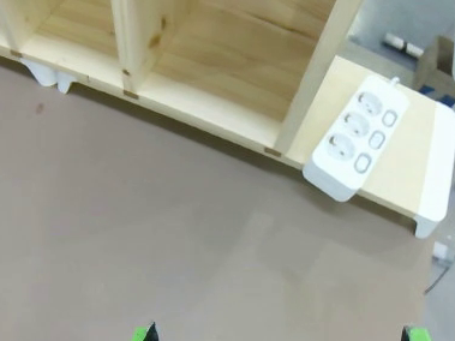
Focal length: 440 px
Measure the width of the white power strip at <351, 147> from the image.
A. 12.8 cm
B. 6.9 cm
B
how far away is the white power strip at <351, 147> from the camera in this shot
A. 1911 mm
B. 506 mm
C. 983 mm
B
